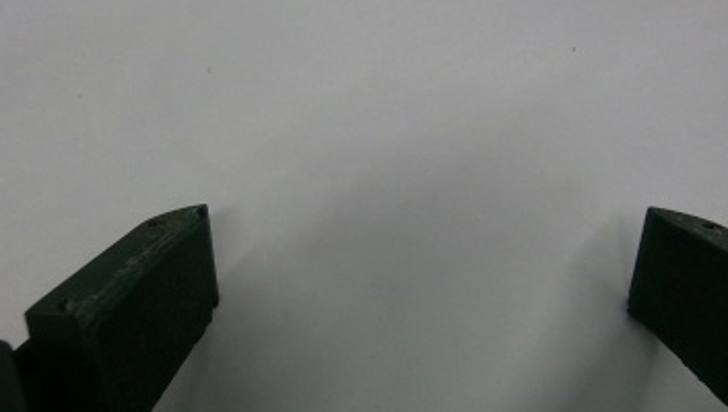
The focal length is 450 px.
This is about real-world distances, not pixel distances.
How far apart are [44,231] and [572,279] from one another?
0.415 ft

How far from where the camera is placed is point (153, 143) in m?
0.122

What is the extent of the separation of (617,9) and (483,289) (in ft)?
0.338

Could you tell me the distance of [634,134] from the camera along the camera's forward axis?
11.6 centimetres

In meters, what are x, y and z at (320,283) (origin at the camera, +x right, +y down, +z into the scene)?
(-0.010, 0.018, 0.104)

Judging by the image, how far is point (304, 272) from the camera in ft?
0.344

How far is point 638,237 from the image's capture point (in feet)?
0.343

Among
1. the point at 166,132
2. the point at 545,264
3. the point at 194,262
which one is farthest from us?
the point at 166,132

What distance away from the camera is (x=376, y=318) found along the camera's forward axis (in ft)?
0.327

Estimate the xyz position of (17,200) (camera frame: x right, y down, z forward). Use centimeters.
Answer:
(-8.7, -0.1, 11.6)

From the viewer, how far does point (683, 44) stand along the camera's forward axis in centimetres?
12.9

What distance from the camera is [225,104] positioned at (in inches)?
4.96

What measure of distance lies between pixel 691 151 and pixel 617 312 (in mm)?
51

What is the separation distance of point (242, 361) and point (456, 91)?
3.47 inches

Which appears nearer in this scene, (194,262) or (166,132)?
(194,262)

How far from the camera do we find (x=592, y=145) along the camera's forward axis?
0.115 metres

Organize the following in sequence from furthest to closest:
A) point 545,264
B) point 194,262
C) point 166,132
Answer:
point 166,132
point 545,264
point 194,262

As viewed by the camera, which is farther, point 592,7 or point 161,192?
point 592,7

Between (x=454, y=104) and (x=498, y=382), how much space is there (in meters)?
0.072

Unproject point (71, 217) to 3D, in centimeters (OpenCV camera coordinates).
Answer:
(-7.2, 0.3, 11.3)

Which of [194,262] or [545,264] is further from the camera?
[545,264]

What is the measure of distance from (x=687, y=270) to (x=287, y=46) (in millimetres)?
115

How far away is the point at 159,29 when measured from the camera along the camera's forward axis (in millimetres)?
139
